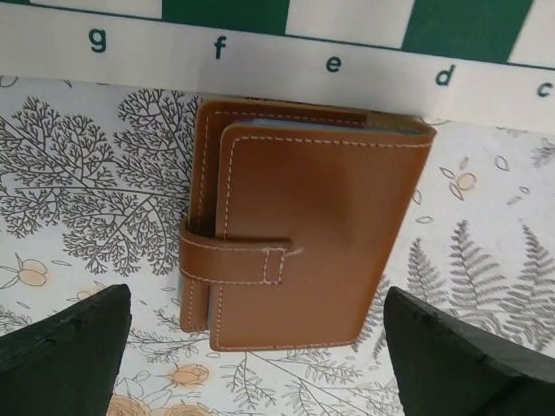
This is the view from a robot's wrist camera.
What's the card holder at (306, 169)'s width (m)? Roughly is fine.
I'd estimate 0.08 m.
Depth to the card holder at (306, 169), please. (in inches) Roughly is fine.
I'd estimate 5 in.
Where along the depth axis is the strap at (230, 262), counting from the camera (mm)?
Its depth is about 156 mm.
